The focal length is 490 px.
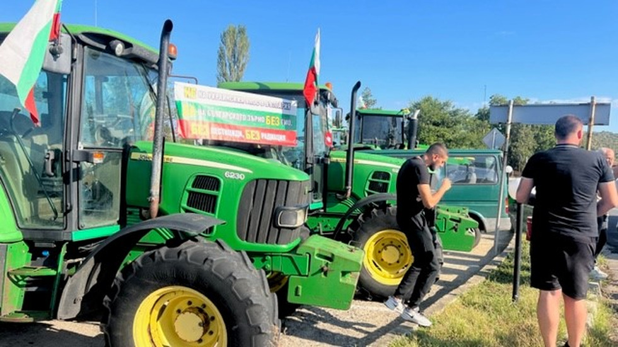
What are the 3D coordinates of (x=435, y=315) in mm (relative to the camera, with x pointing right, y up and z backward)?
(1232, -1388, -4750)

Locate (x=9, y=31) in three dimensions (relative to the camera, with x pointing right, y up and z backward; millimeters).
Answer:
(-2318, 1102, -3770)

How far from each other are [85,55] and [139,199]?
3.86 ft

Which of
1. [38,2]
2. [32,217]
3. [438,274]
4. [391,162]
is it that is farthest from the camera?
[391,162]

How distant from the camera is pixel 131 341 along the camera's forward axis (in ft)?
10.9

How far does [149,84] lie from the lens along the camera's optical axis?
433cm

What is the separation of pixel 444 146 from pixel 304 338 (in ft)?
7.43

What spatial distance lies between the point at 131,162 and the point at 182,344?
1472mm

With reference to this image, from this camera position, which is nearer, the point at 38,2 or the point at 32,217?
the point at 38,2

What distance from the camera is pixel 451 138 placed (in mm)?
40156

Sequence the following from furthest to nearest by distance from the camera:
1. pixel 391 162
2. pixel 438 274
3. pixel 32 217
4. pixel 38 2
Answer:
pixel 391 162
pixel 438 274
pixel 32 217
pixel 38 2

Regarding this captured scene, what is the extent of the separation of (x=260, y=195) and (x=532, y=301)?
11.0 ft

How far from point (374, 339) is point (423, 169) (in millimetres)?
1606

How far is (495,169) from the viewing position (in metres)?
9.59

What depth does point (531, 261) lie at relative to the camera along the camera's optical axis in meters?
3.67

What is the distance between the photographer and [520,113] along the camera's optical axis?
23.8 ft

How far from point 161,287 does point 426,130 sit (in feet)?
127

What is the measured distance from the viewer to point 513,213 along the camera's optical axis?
38.6 feet

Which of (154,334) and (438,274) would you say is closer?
(154,334)

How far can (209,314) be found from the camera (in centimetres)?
335

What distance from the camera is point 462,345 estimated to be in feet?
13.1

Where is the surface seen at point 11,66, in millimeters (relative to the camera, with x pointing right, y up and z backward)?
(-1863, 672, -3055)

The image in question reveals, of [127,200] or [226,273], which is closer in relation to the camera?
[226,273]
